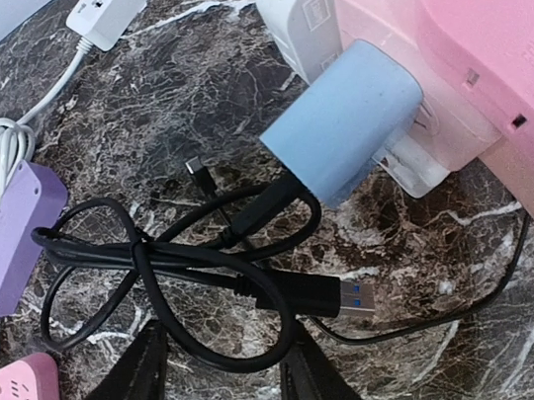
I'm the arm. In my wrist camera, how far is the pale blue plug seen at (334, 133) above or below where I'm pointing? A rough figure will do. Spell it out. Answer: up: fifty-seven millimetres
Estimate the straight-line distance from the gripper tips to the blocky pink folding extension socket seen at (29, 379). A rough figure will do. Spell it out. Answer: two hundred thirty-four millimetres
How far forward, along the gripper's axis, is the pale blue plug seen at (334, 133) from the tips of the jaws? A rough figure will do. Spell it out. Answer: nineteen millimetres
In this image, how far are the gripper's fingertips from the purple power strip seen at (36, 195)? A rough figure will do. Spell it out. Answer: two hundred eight millimetres
